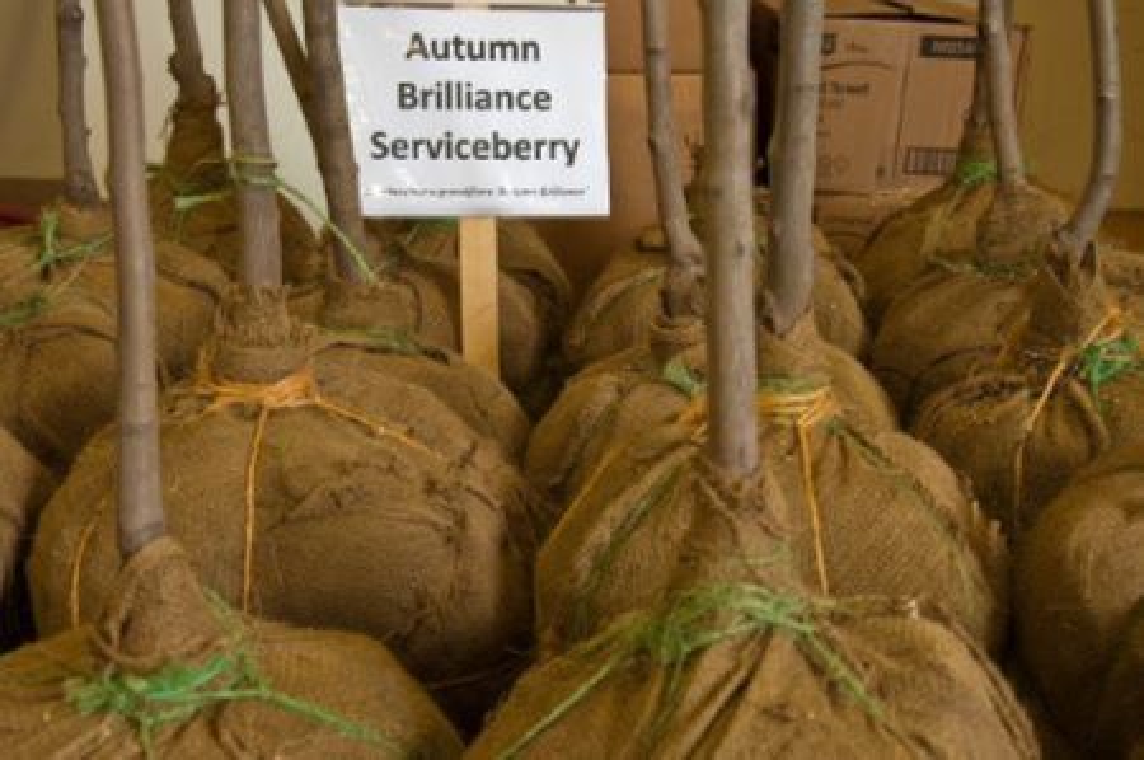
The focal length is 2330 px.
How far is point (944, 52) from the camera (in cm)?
347.0
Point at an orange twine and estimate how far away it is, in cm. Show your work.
Pixel: (1046, 395)
Edges: (1013, 524), (1112, 308)
Apparent span = sqrt((1112 - 1013)**2 + (524 - 308)**2) = 238 px
Physical span ~ 23.2 cm
Distance from the camera = focal length * physical span / apparent span = 2330 * 23.2 / 238 = 227.1 cm
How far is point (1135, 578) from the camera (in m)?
1.98
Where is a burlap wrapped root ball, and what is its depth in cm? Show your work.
Pixel: (316, 509)
Edges: (82, 458), (530, 555)
Apparent span = sqrt((530 - 82)**2 + (555 - 458)**2) = 458 px
Physical span ~ 41.3 cm
Distance from the camera = focal length * physical span / apparent span = 2330 * 41.3 / 458 = 210.1 cm
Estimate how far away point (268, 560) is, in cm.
206.2
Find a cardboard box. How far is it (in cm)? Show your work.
Pixel: (626, 176)
Edges: (573, 280), (680, 74)
Apparent span = sqrt((680 - 573)**2 + (280 - 74)**2) = 232 px
Physical span ~ 32.4 cm
Distance from the camera = focal length * physical span / apparent span = 2330 * 32.4 / 232 = 325.4 cm
